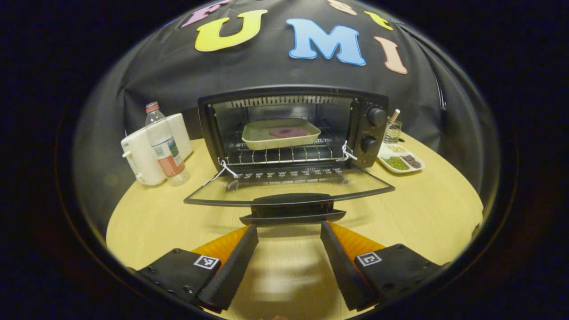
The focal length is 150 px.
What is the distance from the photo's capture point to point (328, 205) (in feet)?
0.453

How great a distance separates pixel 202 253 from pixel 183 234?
17.2cm

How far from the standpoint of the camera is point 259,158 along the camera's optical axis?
30.5 cm

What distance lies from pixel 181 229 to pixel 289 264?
0.664ft

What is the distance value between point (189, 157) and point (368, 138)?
538mm

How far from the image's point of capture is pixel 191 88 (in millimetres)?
422

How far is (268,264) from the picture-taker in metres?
0.142

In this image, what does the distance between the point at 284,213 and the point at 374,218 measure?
0.168 meters

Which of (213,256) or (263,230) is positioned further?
(263,230)

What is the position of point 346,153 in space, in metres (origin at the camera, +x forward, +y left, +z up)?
(0.270, -0.127, 0.024)

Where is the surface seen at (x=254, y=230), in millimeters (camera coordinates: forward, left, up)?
(124, 30, -76)

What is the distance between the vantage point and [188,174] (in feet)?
1.074

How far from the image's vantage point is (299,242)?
0.171 metres

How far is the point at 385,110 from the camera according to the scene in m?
0.203

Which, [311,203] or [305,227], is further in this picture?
[305,227]

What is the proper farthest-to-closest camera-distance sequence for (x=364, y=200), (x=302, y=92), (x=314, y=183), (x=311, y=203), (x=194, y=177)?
1. (x=194, y=177)
2. (x=314, y=183)
3. (x=364, y=200)
4. (x=302, y=92)
5. (x=311, y=203)

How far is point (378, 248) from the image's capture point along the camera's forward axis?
71 mm

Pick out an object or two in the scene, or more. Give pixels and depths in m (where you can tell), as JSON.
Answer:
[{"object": "door handle", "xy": [291, 209], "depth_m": 0.141}, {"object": "electric oven", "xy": [293, 129]}, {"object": "round wooden tabletop", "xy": [422, 213]}, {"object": "wire holder", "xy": [392, 131]}, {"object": "bottle", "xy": [165, 145], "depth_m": 0.238}, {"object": "white appliance", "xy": [141, 157]}]
